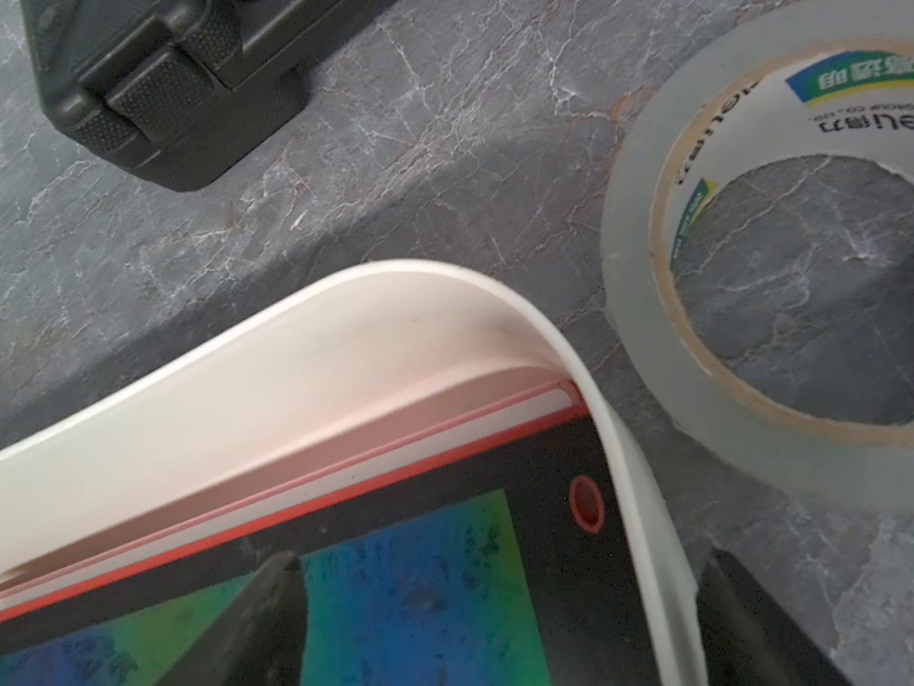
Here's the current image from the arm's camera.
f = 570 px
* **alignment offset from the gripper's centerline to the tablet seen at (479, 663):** left: 0.7 cm and down: 5.7 cm
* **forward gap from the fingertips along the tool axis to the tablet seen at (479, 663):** 2.5 cm
